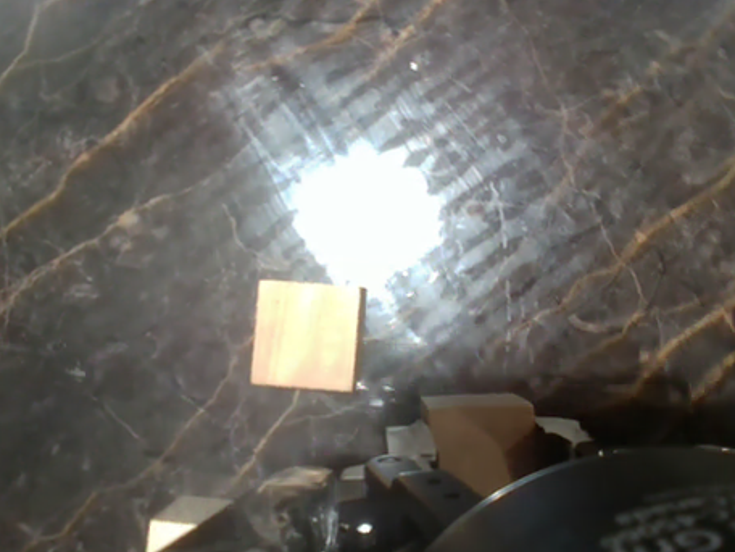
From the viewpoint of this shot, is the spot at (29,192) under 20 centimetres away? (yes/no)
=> no
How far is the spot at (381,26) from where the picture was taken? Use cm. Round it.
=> approx. 24 centimetres
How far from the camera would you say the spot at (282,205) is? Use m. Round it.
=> approx. 0.24 metres
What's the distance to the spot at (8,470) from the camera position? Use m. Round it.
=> approx. 0.24 metres
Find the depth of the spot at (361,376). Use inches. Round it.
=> approx. 9 inches
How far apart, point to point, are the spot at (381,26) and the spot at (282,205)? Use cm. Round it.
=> approx. 7 centimetres
